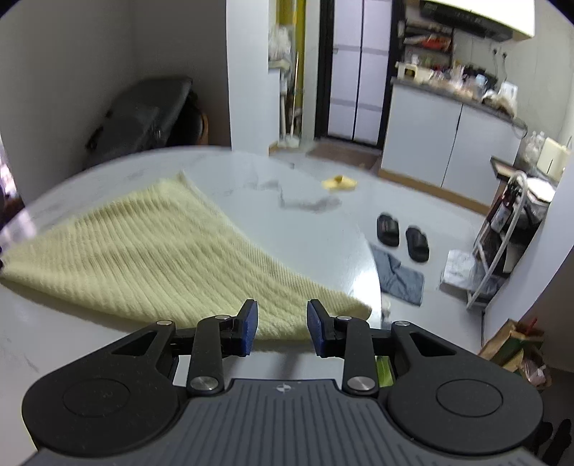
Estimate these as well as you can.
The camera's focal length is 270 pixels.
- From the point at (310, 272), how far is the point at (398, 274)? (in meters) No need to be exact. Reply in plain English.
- 1.11 m or so.
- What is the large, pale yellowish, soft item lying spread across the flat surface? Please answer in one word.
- Cloth
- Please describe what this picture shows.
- The picture shows a robotic gripper in front of a table on which a piece of fabric is spread out, with a room in the background.
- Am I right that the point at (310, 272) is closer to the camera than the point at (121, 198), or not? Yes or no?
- Yes.
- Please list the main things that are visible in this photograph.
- A pale cloth, a table, a black gripper, a pair of dark slippers, a small yellow object and a black chair are visible.
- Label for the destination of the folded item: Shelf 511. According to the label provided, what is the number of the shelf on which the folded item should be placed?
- Shelf 511
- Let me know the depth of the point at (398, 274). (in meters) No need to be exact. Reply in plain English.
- The depth is 1.19 m.
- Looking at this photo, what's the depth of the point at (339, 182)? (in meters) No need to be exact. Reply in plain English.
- I'd say 1.76 m.
